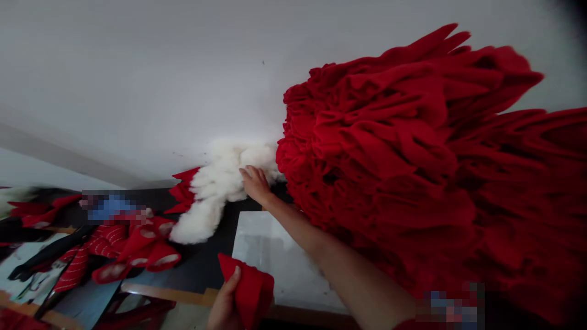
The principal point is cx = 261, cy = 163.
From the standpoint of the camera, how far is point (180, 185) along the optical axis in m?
0.625

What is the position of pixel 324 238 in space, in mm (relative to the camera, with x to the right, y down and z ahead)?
(109, 174, 252)

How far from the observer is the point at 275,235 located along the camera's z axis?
1.546 ft

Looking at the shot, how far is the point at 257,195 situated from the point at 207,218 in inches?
9.73

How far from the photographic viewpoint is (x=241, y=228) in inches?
20.37

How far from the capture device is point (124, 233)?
0.590 meters

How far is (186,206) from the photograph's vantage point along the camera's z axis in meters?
0.588

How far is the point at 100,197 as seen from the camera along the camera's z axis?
80.4cm

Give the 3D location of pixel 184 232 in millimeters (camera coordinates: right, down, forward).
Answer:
(-259, 308, 487)

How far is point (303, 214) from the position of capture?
29.6 cm

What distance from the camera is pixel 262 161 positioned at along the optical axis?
50.2 cm

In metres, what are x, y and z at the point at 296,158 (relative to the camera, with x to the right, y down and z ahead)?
(0.072, -0.014, 0.294)

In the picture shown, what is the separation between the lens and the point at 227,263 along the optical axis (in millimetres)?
318
